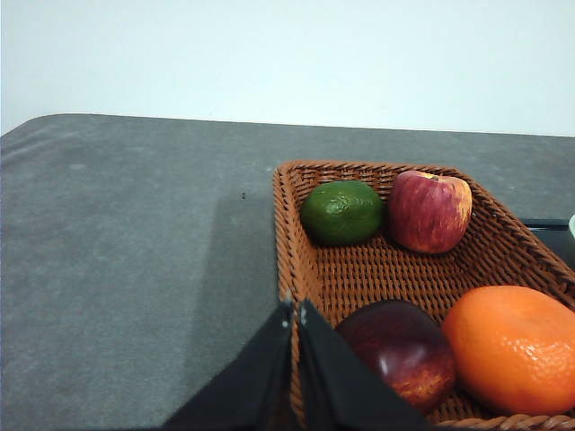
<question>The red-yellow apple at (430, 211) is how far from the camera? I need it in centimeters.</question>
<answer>33.7 cm.</answer>
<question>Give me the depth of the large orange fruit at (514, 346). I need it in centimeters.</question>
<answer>21.0 cm.</answer>
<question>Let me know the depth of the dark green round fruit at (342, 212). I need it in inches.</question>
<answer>13.6 in.</answer>
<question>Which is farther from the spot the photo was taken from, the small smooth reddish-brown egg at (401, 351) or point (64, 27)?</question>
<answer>Point (64, 27).</answer>
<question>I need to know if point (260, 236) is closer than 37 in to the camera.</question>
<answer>Yes.</answer>
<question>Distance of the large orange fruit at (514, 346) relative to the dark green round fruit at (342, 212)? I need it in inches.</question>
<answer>6.6 in.</answer>
